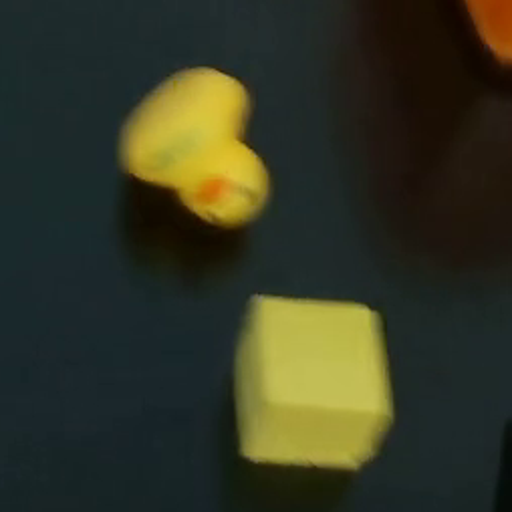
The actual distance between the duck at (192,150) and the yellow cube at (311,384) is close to 9.6cm.
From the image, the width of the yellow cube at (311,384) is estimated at 5.1cm.
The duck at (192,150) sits 41.7cm from the camera.
